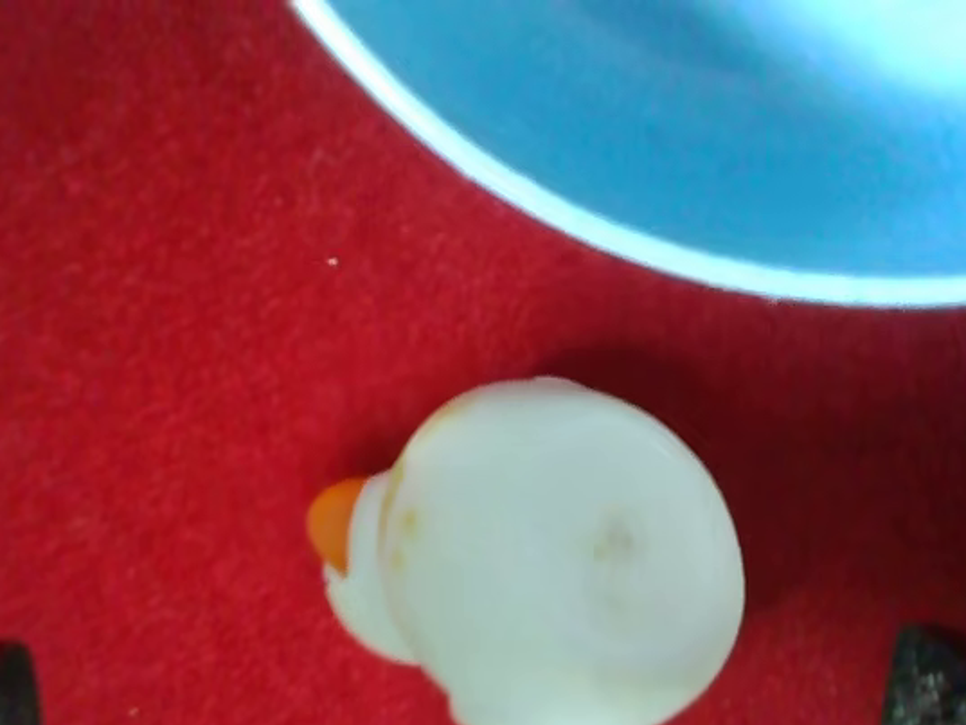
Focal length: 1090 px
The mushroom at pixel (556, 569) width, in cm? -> 4.1
